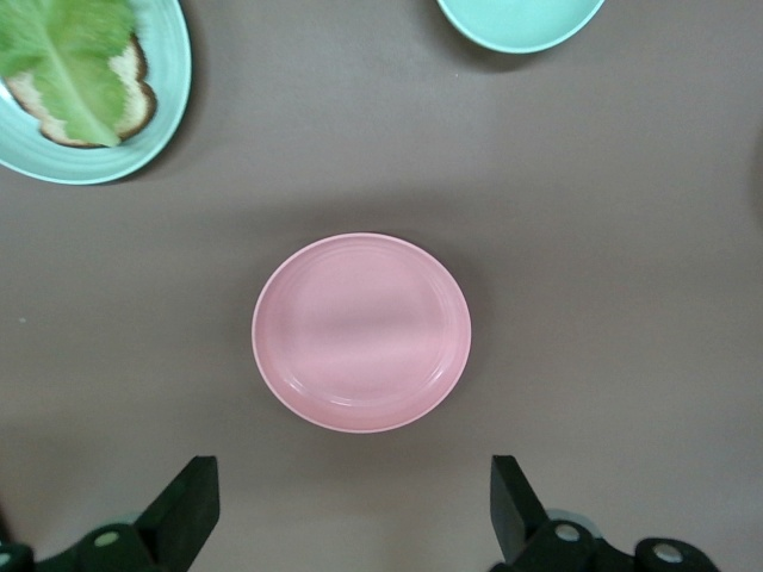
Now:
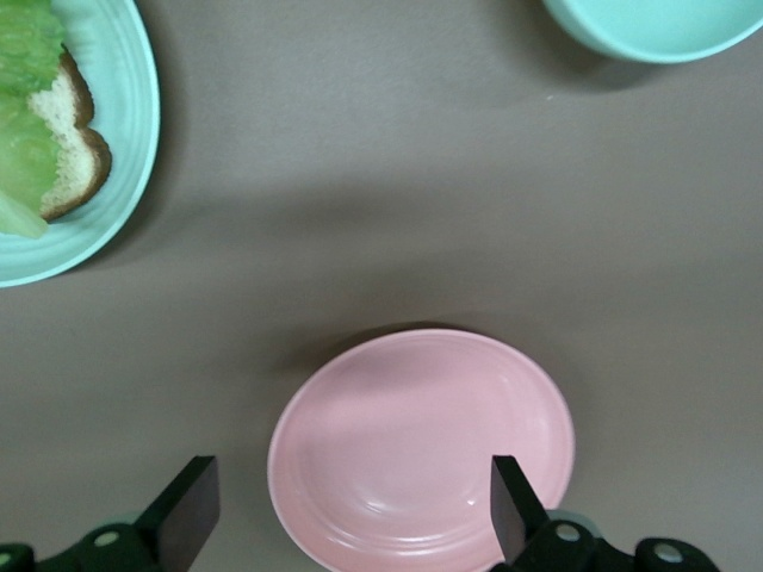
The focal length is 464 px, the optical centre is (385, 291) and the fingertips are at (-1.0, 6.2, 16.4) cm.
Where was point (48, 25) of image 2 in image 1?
[123, 14]
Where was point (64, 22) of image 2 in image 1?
[133, 12]
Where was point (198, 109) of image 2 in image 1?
[215, 72]
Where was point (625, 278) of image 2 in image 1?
[513, 210]
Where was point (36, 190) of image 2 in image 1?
[110, 118]
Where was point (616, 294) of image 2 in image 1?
[508, 222]
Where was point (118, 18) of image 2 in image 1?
[166, 10]
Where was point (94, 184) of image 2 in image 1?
[145, 119]
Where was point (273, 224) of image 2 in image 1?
[264, 155]
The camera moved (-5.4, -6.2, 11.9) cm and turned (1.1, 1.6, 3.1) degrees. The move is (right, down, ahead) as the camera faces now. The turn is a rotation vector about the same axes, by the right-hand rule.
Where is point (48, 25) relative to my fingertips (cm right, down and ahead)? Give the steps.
Same point in image 1: (123, 14)
Lens distortion: small
With the camera's turn undone = (123, 14) rotated by (-1.1, -1.6, -3.1) degrees = (94, 36)
Parallax in x = 94 - 48 = 46 px
Pixels from centre = 94 - 385 = -291 px
Depth = (focal length · move right - pixels from centre · move ahead) / parallax = (464 · (-5.4) - (-291) · 11.9) / 46 = (-2505.6 - (-3462.9)) / 46 = 957.3 / 46 = 20.8 cm
Right of the camera ≈ -15.3 cm
Down from the camera ≈ -12.1 cm
Offset = (right, down, depth) - fingertips = (-15.3, -12.1, 20.8) - (-1.0, 6.2, 16.4) = (-14.3, -18.3, 4.4) cm
Between the fingers? no
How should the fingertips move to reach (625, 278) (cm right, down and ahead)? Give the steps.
Same point in image 1: (513, 210)
Lens distortion: small
With the camera's turn undone = (513, 210) rotated by (-1.1, -1.6, -3.1) degrees = (495, 213)
Parallax in x = 495 - 625 = -130 px
Pixels from centre = 495 - 385 = 110 px
Depth = (focal length · move right - pixels from centre · move ahead) / parallax = (464 · (-5.4) - 110 · 11.9) / (-130) = (-2505.6 - 1309) / (-130) = -3814.6 / (-130) = 29.3 cm
Right of the camera ≈ 15.3 cm
Down from the camera ≈ -0.8 cm
Offset = (right, down, depth) - fingertips = (15.3, -0.8, 29.3) - (-1.0, 6.2, 16.4) = (16.3, -7.0, 12.9) cm
Between the fingers? no
